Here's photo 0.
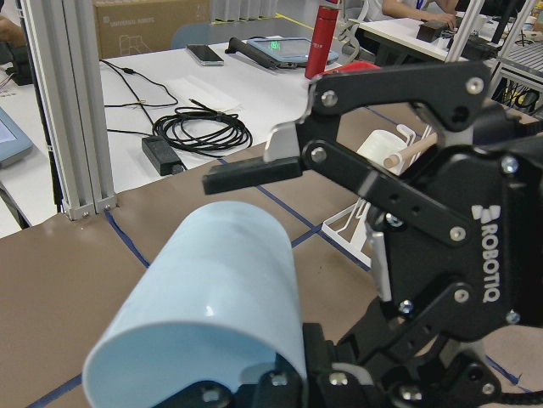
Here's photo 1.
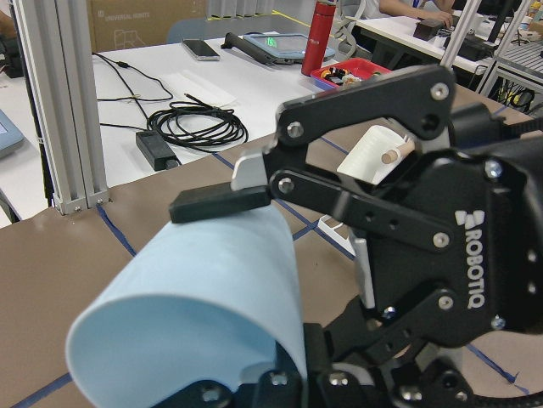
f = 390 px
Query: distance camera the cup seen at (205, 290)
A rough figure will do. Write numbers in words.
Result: twelve centimetres
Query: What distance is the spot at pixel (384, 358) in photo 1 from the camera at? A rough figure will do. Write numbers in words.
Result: fifteen centimetres
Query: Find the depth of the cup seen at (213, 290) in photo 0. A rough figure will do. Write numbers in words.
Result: twelve centimetres
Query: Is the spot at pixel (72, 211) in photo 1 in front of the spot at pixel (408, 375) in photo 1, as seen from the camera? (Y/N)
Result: N
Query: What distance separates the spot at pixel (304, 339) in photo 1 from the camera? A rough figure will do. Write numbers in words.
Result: fifteen centimetres
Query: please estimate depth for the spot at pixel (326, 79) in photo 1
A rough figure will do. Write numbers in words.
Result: one hundred twenty-four centimetres
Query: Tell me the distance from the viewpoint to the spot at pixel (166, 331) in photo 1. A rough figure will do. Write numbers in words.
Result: sixteen centimetres
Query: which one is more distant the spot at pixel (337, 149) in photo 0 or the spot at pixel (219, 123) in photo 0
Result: the spot at pixel (219, 123) in photo 0
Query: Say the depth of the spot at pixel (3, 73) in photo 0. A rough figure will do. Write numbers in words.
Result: one hundred one centimetres
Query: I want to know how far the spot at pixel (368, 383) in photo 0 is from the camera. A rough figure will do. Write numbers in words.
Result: thirteen centimetres
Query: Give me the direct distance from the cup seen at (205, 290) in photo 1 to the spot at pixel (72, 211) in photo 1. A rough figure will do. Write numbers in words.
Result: forty-nine centimetres
